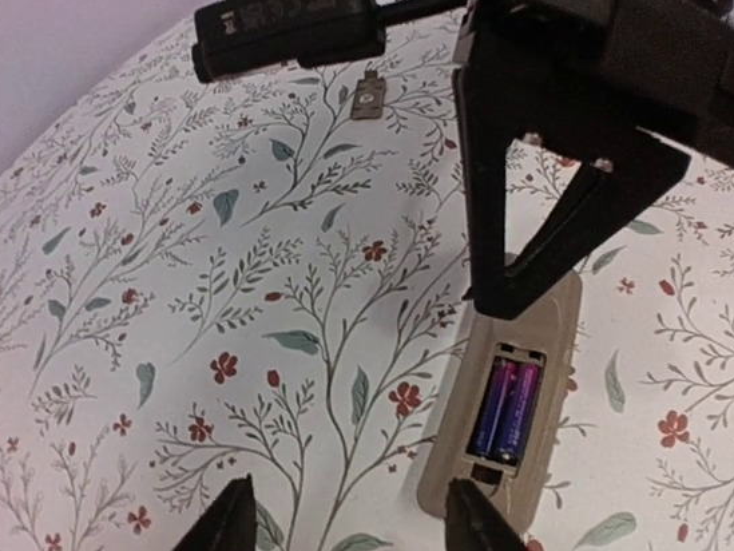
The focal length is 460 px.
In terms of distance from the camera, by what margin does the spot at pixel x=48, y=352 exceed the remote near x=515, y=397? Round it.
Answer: Depth-wise, the spot at pixel x=48, y=352 exceeds the remote near x=515, y=397 by 0.07 m.
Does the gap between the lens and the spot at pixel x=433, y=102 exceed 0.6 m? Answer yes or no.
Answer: no
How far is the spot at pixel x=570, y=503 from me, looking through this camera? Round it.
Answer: The spot at pixel x=570, y=503 sits 0.17 m from the camera.
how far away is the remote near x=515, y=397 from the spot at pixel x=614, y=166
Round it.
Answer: A string stretched from the spot at pixel x=614, y=166 to the remote near x=515, y=397 would measure 0.11 m.
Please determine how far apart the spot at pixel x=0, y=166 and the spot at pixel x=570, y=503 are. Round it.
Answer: From the spot at pixel x=0, y=166 to the spot at pixel x=570, y=503 it is 0.62 m.
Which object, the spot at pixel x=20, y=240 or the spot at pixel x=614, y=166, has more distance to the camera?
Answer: As for the spot at pixel x=20, y=240 and the spot at pixel x=614, y=166, the farther away is the spot at pixel x=20, y=240.
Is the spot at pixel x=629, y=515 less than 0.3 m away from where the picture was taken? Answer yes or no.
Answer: yes
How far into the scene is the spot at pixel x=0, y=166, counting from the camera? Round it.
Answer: Looking through the camera, the spot at pixel x=0, y=166 is about 0.41 m away.
